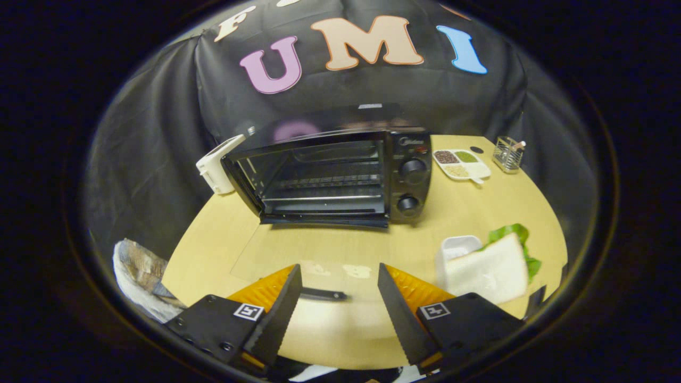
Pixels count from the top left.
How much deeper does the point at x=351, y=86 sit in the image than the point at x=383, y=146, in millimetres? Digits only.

313

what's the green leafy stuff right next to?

the white bread-like slice

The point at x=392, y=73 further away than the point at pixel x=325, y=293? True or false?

true

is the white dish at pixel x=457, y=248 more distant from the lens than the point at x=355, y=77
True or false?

false

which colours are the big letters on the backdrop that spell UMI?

purple, orange-pink, blue

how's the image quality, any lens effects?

Strong fisheye view with black, vignetted edges, but the middle of the scene is clear enough to make out.

